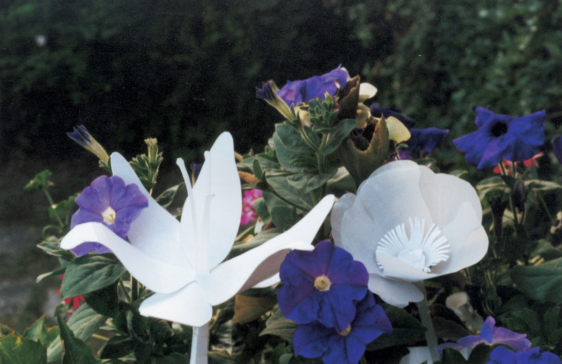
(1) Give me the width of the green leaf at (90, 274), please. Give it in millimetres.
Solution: 28 millimetres
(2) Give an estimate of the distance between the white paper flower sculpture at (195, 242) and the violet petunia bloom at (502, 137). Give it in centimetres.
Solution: 29.7 centimetres
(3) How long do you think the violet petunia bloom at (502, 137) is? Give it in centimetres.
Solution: 7.6 centimetres
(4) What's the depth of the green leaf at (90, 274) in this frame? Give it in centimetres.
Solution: 54.7 centimetres
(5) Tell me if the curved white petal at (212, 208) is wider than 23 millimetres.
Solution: yes
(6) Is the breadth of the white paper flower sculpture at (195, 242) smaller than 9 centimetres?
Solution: no
